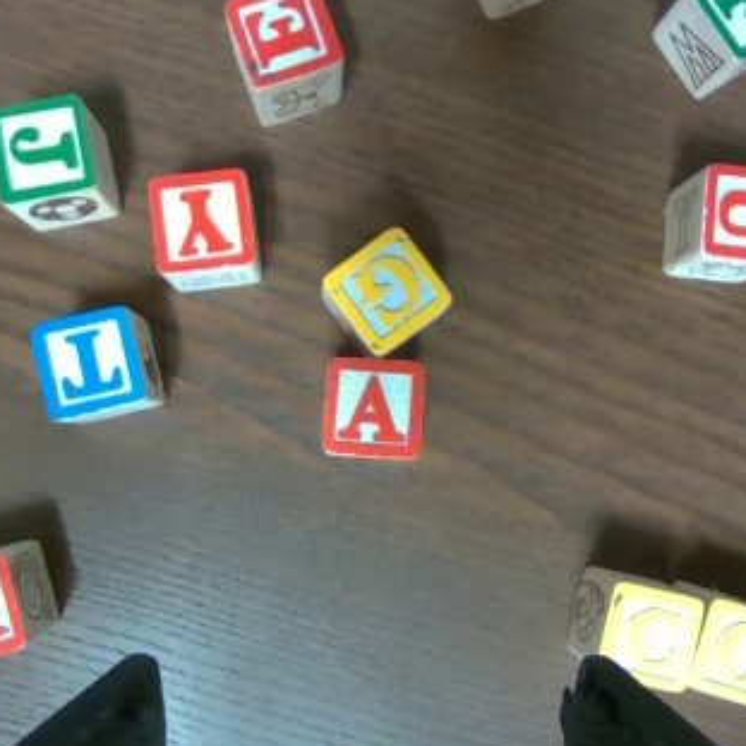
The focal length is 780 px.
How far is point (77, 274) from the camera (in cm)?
26.6
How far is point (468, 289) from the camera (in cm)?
27.3
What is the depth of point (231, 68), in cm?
27.0
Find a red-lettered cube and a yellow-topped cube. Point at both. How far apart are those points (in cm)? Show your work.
Red-lettered cube: pixel (202, 205), depth ≈ 23.8 cm
Yellow-topped cube: pixel (384, 289), depth ≈ 24.1 cm
Difference across the image ≈ 6.1 cm
Depth difference = 24.1 - 23.8 = 0.3 cm
Straight-line distance = √(difference across the image² + depth difference²) = √(6.1² + 0.3²) = 6.1 cm
